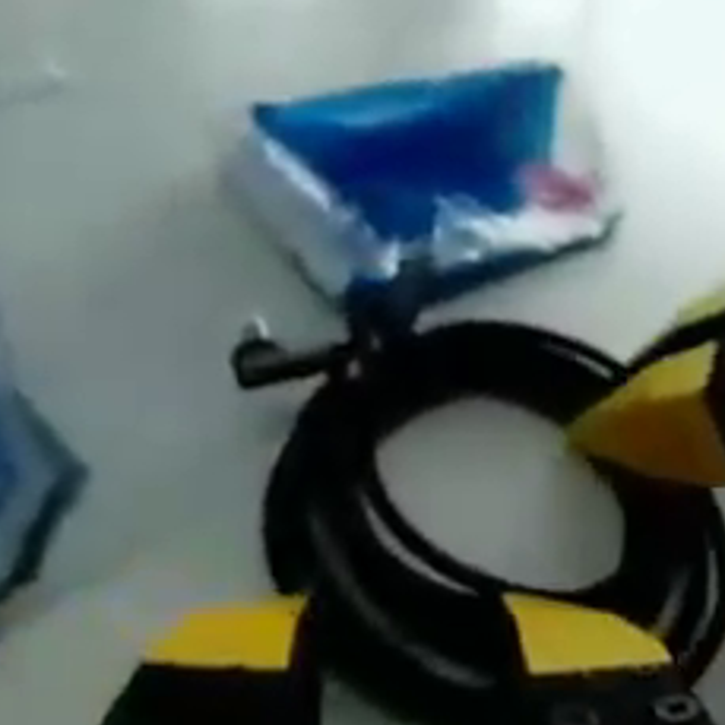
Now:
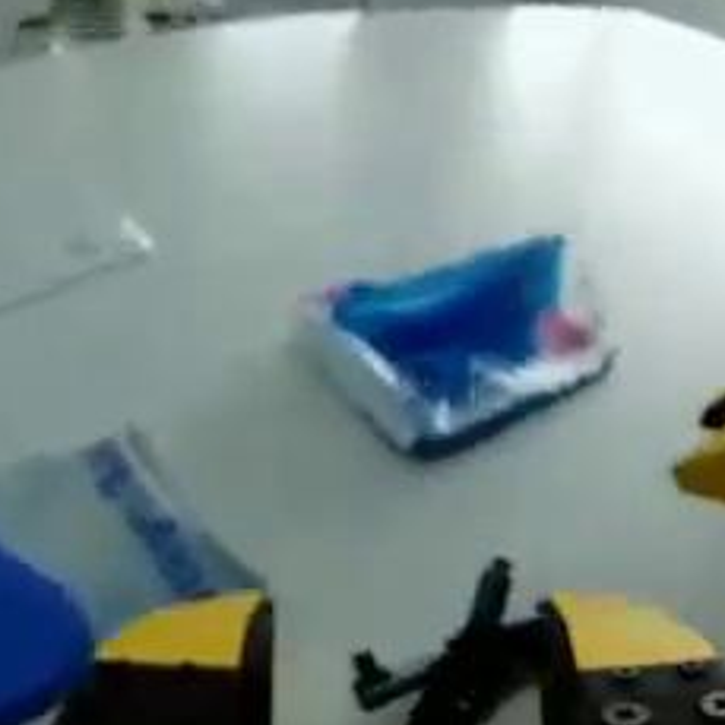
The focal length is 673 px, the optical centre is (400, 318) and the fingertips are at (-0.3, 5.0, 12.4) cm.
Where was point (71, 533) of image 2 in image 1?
out of view
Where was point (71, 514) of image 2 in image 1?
out of view
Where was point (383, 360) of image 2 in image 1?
[317, 180]
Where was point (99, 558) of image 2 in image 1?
out of view
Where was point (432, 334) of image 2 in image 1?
[387, 155]
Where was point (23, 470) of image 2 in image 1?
out of view
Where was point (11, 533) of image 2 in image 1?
out of view
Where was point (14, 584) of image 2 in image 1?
out of view
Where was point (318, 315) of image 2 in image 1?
[243, 129]
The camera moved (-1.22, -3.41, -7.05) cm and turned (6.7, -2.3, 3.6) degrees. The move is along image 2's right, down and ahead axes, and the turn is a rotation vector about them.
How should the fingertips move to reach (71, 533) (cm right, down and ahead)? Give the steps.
Same point in image 1: out of view, so can't triangulate
Depth by eye ≈ 20.7 cm
Right of the camera ≈ -11.6 cm
Down from the camera ≈ 7.5 cm
Offset = (right, down, depth) − fingertips = (-11.6, 7.5, 20.7) − (-0.3, 5.0, 12.4) = (-11.3, 2.5, 8.3) cm
Would the fingertips close on that exact spot? no
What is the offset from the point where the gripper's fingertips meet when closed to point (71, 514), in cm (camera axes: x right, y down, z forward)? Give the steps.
Same point in image 1: out of view, so can't triangulate
Depth by eye ≈ 21.2 cm
Right of the camera ≈ -11.8 cm
Down from the camera ≈ 7.0 cm
Offset = (right, down, depth) − fingertips = (-11.8, 7.0, 21.2) − (-0.3, 5.0, 12.4) = (-11.5, 2.0, 8.8) cm
Would the fingertips close on that exact spot? no
